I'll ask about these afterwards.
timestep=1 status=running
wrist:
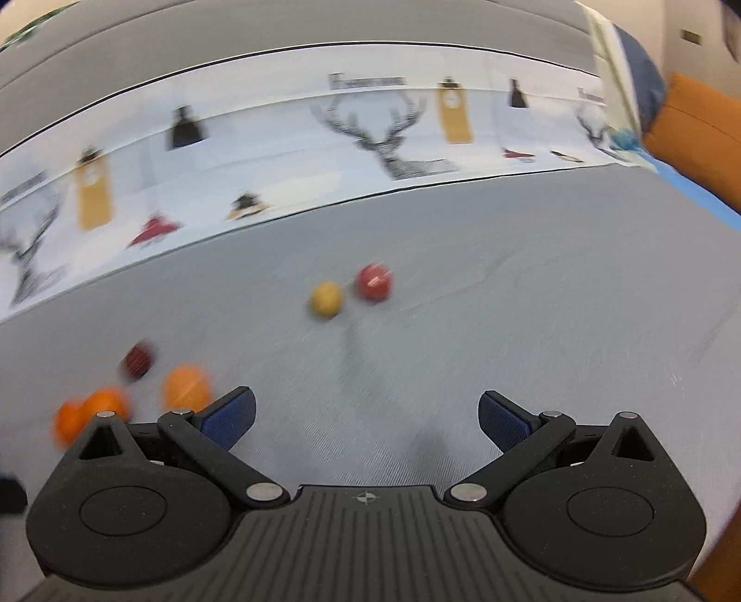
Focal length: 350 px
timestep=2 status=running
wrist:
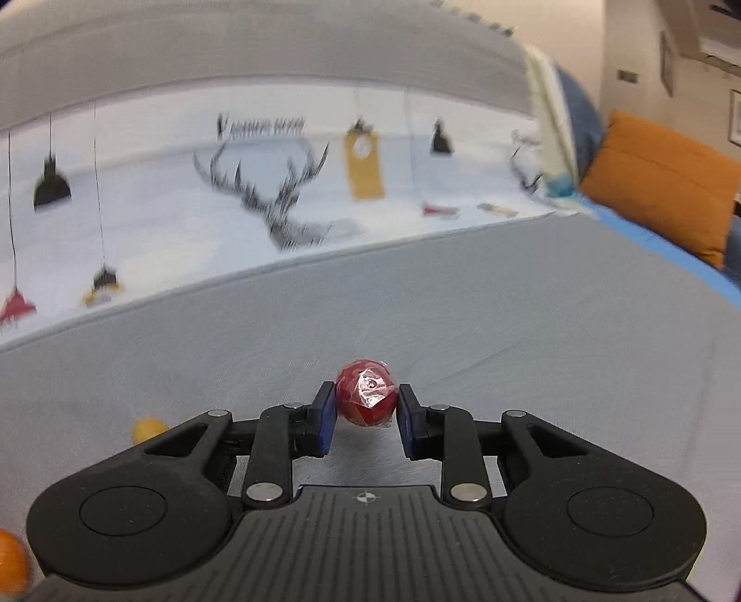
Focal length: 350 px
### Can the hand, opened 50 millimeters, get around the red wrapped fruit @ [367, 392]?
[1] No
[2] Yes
2

